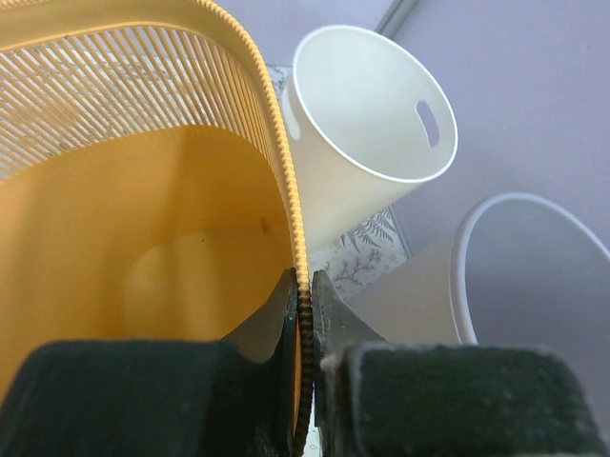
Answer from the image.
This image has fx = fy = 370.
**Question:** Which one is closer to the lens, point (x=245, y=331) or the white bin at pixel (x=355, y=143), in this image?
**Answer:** Point (x=245, y=331), it seems.

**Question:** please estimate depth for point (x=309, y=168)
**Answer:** That's 36.7cm.

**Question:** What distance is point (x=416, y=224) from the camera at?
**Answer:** Point (x=416, y=224) sits about 66.8cm away.

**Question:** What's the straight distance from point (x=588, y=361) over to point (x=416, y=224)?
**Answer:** Looks like 33.3cm.

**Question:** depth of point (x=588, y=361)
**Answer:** It's roughly 39.1cm from the lens.

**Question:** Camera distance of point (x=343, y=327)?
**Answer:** Around 8.8cm.

